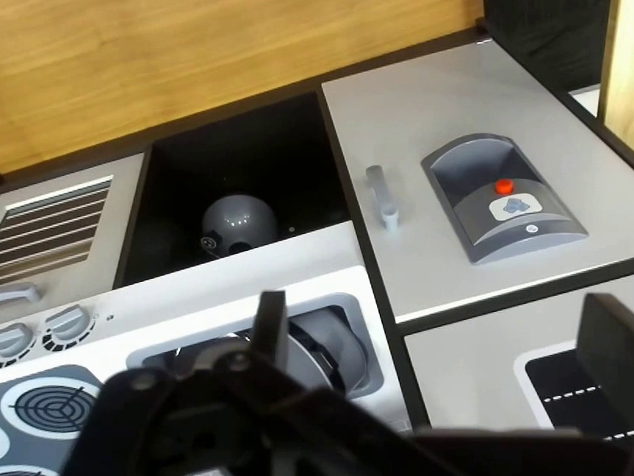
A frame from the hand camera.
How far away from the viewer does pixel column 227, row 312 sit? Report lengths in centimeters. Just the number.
55.4
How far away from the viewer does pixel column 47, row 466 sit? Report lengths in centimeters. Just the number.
67.2
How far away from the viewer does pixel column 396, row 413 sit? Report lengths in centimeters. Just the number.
68.6
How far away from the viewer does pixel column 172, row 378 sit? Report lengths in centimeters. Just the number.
11.5
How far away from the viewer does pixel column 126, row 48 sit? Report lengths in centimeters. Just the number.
86.2
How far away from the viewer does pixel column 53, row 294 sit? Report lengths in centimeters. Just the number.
67.1
